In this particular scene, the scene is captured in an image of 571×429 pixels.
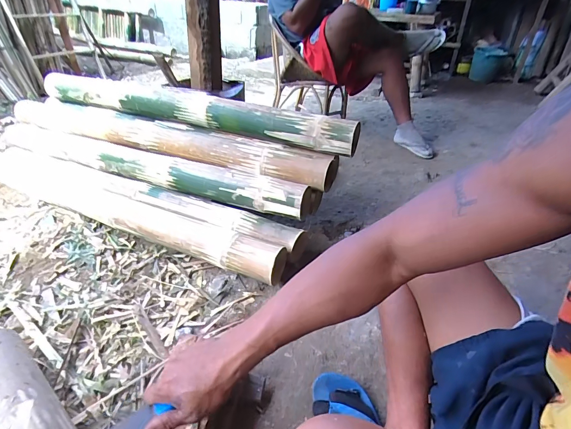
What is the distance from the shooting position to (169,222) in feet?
3.30

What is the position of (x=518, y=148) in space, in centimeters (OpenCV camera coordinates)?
(16.6, -4.7, 24.2)

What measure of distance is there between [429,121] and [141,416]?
2.51m

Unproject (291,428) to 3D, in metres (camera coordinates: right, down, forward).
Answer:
(0.010, 0.386, 0.615)

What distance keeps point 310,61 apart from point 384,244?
1.50 meters

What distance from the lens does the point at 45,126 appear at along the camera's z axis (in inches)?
59.83

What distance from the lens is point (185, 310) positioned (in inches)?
34.29

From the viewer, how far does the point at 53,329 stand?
0.80 meters

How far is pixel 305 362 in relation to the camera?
714mm

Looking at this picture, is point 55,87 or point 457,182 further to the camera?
point 55,87

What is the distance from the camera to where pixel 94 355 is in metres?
0.74

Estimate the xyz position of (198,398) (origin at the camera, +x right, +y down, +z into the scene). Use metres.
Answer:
(-0.101, 0.213, 0.394)

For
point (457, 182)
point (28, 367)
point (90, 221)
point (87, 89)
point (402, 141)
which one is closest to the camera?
point (457, 182)

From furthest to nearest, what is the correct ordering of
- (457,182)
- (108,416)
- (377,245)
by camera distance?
(108,416) > (377,245) > (457,182)

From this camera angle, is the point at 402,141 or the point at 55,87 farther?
the point at 402,141

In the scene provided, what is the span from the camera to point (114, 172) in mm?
1255

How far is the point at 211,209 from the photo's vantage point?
1069 millimetres

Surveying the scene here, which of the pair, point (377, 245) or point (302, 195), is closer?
point (377, 245)

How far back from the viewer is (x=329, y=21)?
1.49 metres

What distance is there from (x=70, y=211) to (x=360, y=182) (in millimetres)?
1163

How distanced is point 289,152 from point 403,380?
73.7 centimetres

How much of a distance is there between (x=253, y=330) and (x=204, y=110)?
3.171ft

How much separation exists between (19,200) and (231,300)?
3.610 ft
